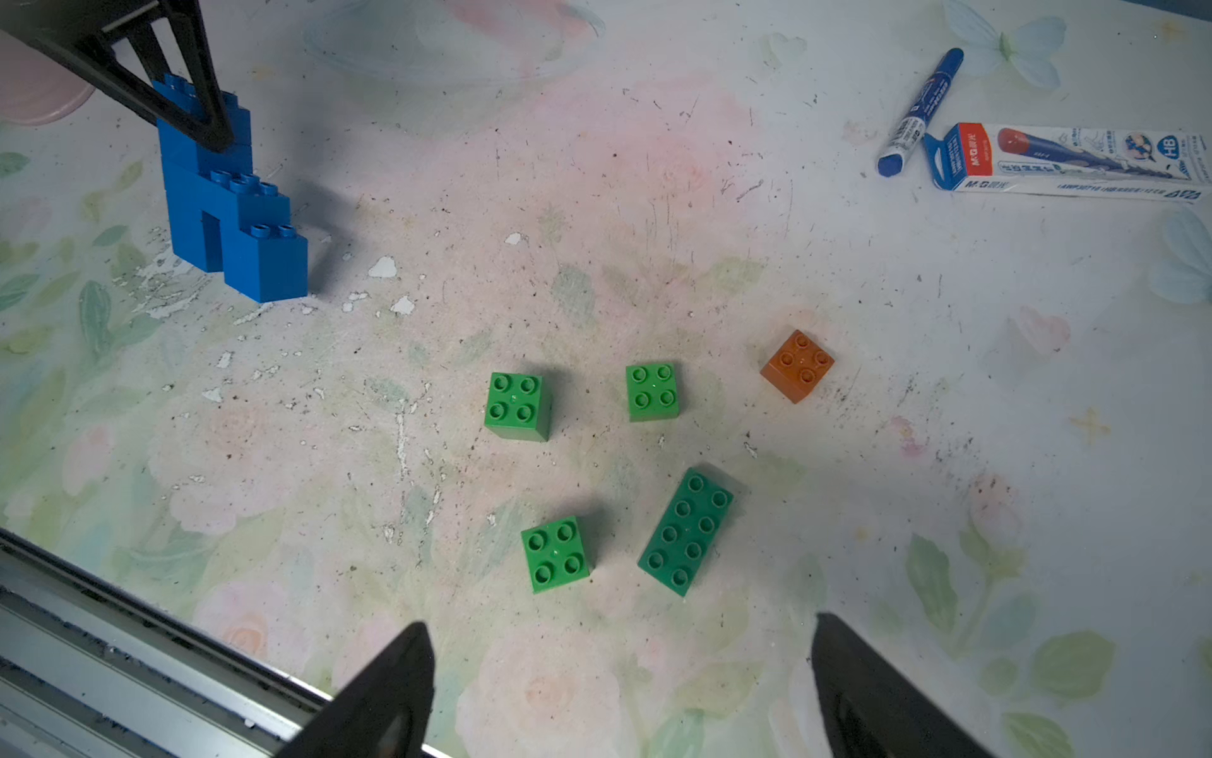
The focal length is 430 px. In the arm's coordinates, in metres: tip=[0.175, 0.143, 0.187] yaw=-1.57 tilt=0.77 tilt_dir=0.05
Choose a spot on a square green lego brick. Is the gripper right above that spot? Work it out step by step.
Square green lego brick: at (650, 380)
Going straight down, the gripper lands at: (626, 570)
Gap right in the picture ≈ 0.016 m
Gap up in the picture ≈ 0.108 m
Picture right, in the arm's axes = (cos(yaw), sin(yaw)) = (cos(-1.57), sin(-1.57)) = (0.001, -1.000)
Picture up, in the arm's axes = (-sin(yaw), cos(yaw)) = (1.000, 0.001)
Move = gap right * picture right + gap up * picture up = 0.016 * (0.001, -1.000) + 0.108 * (1.000, 0.001) = (0.108, -0.016) m
Target = tip + move = (0.175, 0.143) + (0.108, -0.016) = (0.283, 0.127) m
Length of the move = sqrt(0.108^2 + (-0.016)^2) = 0.109 m
Lined up (within 0.02 m)? 0.109 >= 0.02, so no
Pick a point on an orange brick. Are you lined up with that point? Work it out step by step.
Orange brick: at (802, 364)
Going straight down, the gripper lands at: (626, 570)
Gap right in the picture ≈ 0.114 m
Gap up in the picture ≈ 0.118 m
Picture right, in the arm's axes = (cos(yaw), sin(yaw)) = (cos(-1.57), sin(-1.57)) = (0.001, -1.000)
Picture up, in the arm's axes = (-sin(yaw), cos(yaw)) = (1.000, 0.001)
Move = gap right * picture right + gap up * picture up = 0.114 * (0.001, -1.000) + 0.118 * (1.000, 0.001) = (0.118, -0.114) m
Target = tip + move = (0.175, 0.143) + (0.118, -0.114) = (0.293, 0.029) m
Length of the move = sqrt(0.118^2 + (-0.114)^2) = 0.164 m
Lined up (within 0.02 m)? 0.164 >= 0.02, so no
